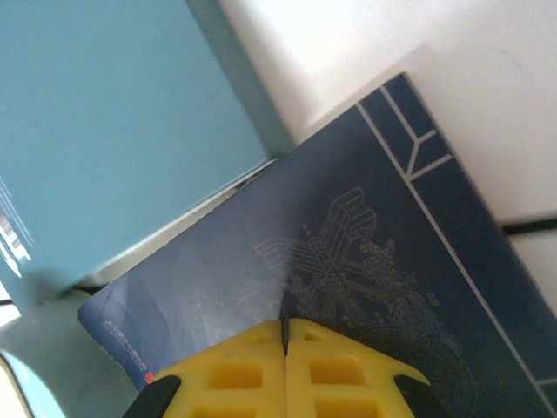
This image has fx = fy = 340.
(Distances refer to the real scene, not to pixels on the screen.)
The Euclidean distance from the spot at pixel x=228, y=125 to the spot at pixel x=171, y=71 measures 0.02 meters.
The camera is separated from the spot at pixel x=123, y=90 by 0.09 meters.
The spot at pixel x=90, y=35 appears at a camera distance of 0.09 meters.
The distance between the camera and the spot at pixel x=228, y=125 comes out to 0.08 meters.
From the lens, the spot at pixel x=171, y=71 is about 0.08 meters away.
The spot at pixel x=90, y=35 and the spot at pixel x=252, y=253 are 0.07 meters apart.
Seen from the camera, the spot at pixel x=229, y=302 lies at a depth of 0.10 meters.
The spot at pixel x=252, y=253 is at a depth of 0.09 meters.
